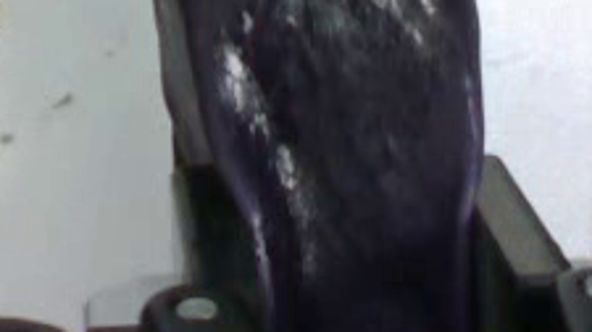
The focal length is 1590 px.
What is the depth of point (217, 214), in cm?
18.0
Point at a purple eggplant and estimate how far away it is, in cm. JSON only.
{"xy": [338, 101], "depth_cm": 17.8}
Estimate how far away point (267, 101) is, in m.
0.178
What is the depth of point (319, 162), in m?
0.177
